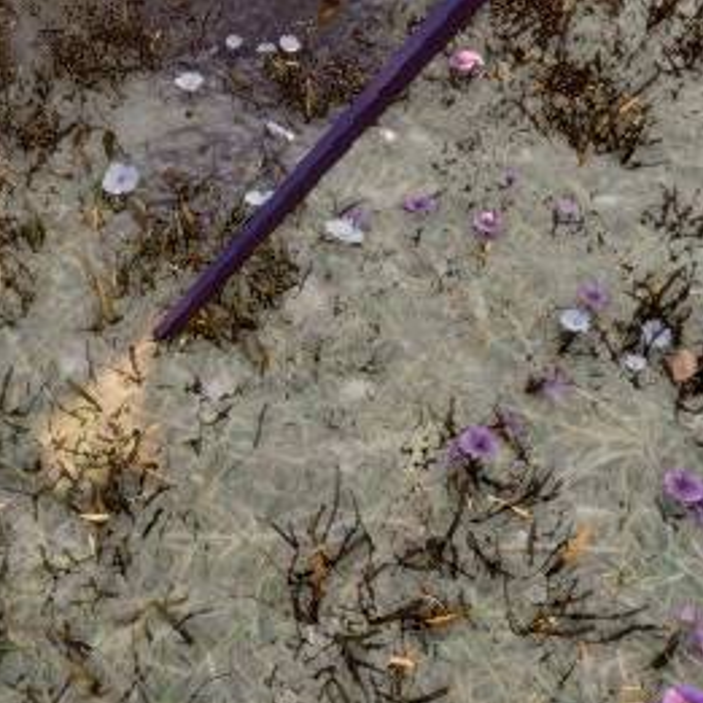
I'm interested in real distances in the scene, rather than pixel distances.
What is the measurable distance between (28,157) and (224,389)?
2.86m

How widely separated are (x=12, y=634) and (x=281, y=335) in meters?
2.20

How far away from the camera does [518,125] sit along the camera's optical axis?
6.95 meters

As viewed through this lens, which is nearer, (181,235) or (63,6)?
(181,235)

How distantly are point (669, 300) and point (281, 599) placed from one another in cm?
310

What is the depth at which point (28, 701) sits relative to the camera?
3995 millimetres

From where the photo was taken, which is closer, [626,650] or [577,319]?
[626,650]

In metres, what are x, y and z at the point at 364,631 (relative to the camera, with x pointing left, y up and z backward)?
(-0.04, -1.24, -4.28)

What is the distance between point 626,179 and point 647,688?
367 centimetres

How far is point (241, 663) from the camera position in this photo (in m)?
4.15

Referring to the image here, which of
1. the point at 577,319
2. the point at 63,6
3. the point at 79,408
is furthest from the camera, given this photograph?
the point at 63,6

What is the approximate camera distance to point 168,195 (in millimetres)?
6227

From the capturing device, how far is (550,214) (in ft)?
20.4

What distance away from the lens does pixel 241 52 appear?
7.52m

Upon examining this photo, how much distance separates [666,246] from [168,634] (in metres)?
3.99

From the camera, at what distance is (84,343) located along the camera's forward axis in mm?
5292

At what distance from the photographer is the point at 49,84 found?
720 centimetres

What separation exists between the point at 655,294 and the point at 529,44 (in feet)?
8.78

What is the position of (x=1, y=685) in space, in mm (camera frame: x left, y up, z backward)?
(1585, -1454, -4029)

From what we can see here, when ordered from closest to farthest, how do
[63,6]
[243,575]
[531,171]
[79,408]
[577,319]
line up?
[243,575] < [79,408] < [577,319] < [531,171] < [63,6]

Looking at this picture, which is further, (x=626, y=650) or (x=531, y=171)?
(x=531, y=171)

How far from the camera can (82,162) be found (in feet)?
20.1

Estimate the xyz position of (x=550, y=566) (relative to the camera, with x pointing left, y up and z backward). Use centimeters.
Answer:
(-94, -99, -452)
